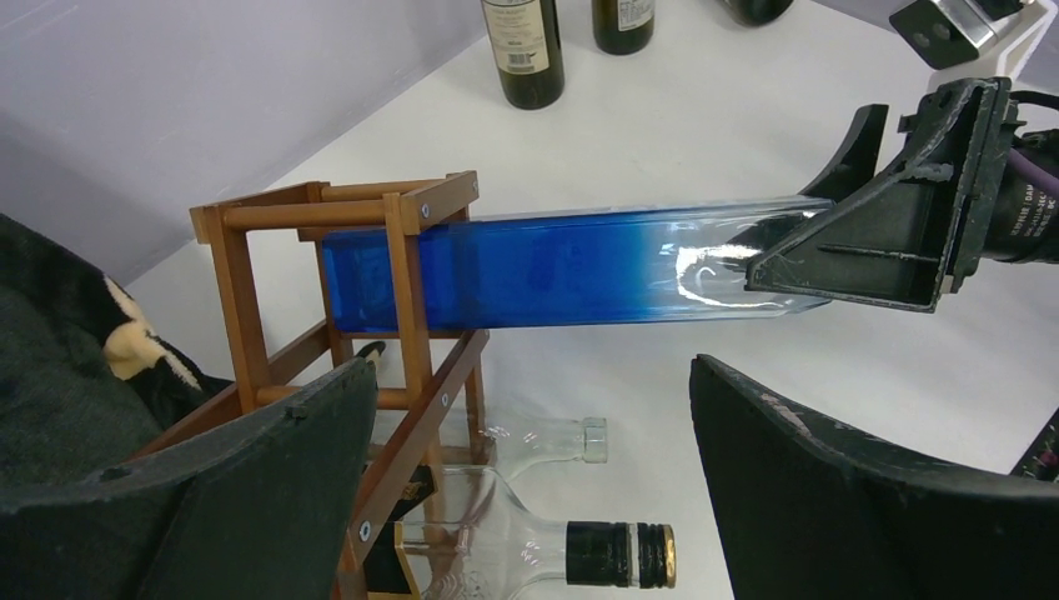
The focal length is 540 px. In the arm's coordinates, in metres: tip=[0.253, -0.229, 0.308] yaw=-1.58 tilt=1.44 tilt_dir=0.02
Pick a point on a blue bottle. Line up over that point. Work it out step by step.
Blue bottle: at (630, 265)
Where the gripper would land: (599, 533)
Offset right in the image ≈ 0.034 m
Offset up in the image ≈ 0.106 m
Image right, in the arm's axes = (cos(yaw), sin(yaw)) = (cos(-1.58), sin(-1.58)) = (-0.009, -1.000)
Image up, in the arm's axes = (-sin(yaw), cos(yaw)) = (1.000, -0.009)
Move = offset right · image right + offset up · image up = 0.034 · (-0.009, -1.000) + 0.106 · (1.000, -0.009) = (0.106, -0.035) m
New position = tip + move = (0.253, -0.229) + (0.106, -0.035) = (0.359, -0.264) m
Length of the move = √(0.106² + (-0.035)²) = 0.112 m
Lined up already (within 0.02 m)? 0.112 ≥ 0.02, so no
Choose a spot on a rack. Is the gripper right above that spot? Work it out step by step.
Rack: at (314, 206)
Where the gripper would land: (599, 533)
Offset right in the image ≈ -0.129 m
Offset up in the image ≈ 0.132 m
Image right, in the arm's axes = (cos(yaw), sin(yaw)) = (cos(-1.58), sin(-1.58)) = (-0.009, -1.000)
Image up, in the arm's axes = (-sin(yaw), cos(yaw)) = (1.000, -0.009)
Move = offset right · image right + offset up · image up = -0.129 · (-0.009, -1.000) + 0.132 · (1.000, -0.009) = (0.133, 0.128) m
New position = tip + move = (0.253, -0.229) + (0.133, 0.128) = (0.386, -0.101) m
Length of the move = √(0.133² + 0.128²) = 0.185 m
Lined up (within 0.02 m)? 0.185 ≥ 0.02, so no
